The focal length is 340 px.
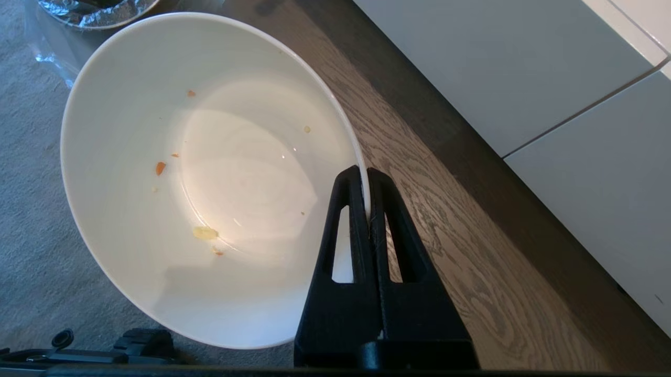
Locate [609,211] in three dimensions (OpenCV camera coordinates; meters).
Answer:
(0.384, 0.029, 0.468)

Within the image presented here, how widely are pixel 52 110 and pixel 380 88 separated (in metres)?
0.720

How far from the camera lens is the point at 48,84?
0.751 meters

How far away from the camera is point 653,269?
0.470m

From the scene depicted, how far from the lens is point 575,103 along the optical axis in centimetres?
39.8

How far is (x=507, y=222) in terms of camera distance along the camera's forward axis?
68.2cm

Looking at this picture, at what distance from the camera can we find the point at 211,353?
1.968 ft

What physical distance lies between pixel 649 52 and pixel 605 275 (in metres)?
0.526

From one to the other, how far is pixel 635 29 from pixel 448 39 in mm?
239

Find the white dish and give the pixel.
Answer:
[209,178]

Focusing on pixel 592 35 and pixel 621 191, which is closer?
pixel 592 35

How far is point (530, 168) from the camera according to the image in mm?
547

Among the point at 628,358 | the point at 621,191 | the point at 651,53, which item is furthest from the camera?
the point at 628,358

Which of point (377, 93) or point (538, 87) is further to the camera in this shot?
point (377, 93)

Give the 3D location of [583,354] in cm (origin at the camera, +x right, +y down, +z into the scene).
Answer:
(47.6, 31.3, 63.9)

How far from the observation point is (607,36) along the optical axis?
1.061 feet

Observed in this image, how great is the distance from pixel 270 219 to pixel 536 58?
396 millimetres

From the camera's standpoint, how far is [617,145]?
389 mm
